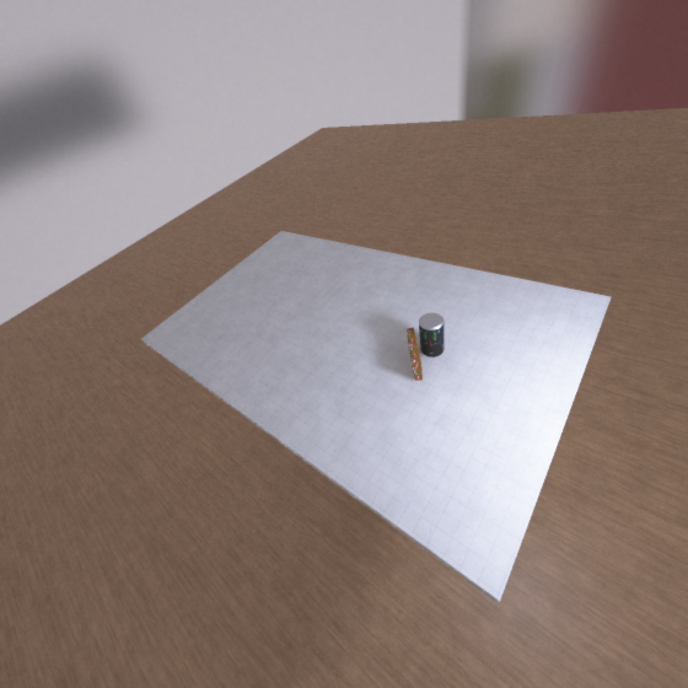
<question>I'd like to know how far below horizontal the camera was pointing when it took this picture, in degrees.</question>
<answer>46</answer>
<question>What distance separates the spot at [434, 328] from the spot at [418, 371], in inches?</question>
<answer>5</answer>
